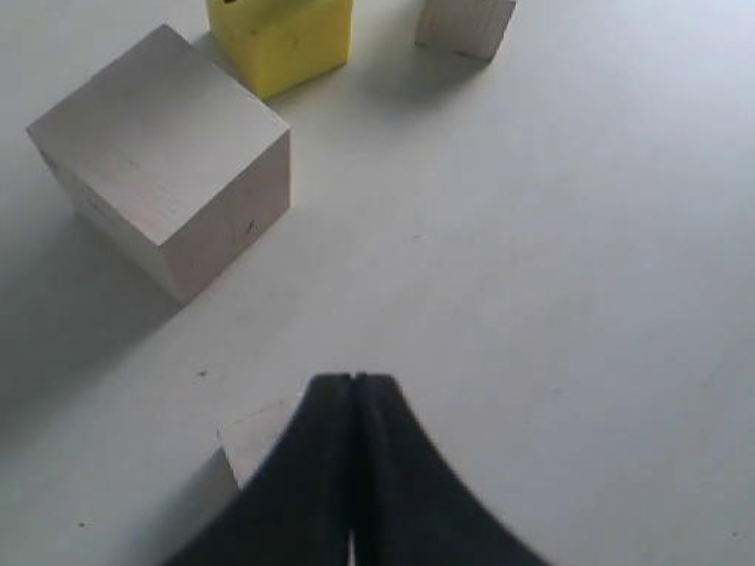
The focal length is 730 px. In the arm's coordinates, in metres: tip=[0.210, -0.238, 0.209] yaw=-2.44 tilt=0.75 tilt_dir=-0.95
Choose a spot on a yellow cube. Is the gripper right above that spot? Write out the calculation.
Yellow cube: pixel (284, 33)
Where the gripper would land: (314, 497)
Gap right in the image: about -0.022 m
Gap up in the image: about 0.223 m
Image right, in the arm's axes = (cos(yaw), sin(yaw)) = (cos(-2.44), sin(-2.44)) = (-0.764, -0.645)
Image up, in the arm's axes = (-sin(yaw), cos(yaw)) = (0.645, -0.764)
Move = gap right * image right + gap up * image up = -0.022 * (-0.764, -0.645) + 0.223 * (0.645, -0.764) = (0.161, -0.156) m
New position = tip + move = (0.210, -0.238) + (0.161, -0.156) = (0.371, -0.394) m
Length of the move = sqrt(0.161^2 + (-0.156)^2) = 0.224 m
Lined up (within 0.02 m)? 0.224 >= 0.02, so no
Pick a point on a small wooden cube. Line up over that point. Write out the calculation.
Small wooden cube: pixel (162, 149)
Where the gripper would land: (314, 497)
Gap right in the image: about -0.070 m
Gap up in the image: about 0.135 m
Image right, in the arm's axes = (cos(yaw), sin(yaw)) = (cos(-2.44), sin(-2.44)) = (-0.764, -0.645)
Image up, in the arm's axes = (-sin(yaw), cos(yaw)) = (0.645, -0.764)
Move = gap right * image right + gap up * image up = -0.070 * (-0.764, -0.645) + 0.135 * (0.645, -0.764) = (0.141, -0.058) m
New position = tip + move = (0.210, -0.238) + (0.141, -0.058) = (0.351, -0.296) m
Length of the move = sqrt(0.141^2 + (-0.058)^2) = 0.152 m
Already lined up (within 0.02 m)? 0.152 >= 0.02, so no
